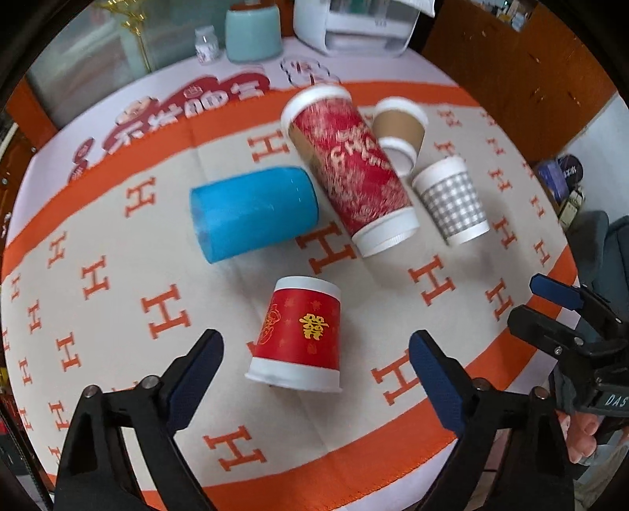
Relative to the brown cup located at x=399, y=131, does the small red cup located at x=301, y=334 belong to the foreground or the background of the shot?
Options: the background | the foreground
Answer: the foreground
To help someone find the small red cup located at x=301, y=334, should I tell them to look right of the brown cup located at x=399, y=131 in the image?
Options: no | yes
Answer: no
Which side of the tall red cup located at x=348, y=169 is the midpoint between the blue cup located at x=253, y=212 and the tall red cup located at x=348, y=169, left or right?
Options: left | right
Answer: left
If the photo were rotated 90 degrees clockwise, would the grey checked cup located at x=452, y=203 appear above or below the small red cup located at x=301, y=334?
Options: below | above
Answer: below
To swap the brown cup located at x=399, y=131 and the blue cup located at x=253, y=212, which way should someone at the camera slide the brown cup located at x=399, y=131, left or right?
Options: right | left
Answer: left
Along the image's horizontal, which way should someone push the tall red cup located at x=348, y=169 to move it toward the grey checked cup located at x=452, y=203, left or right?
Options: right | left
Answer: right
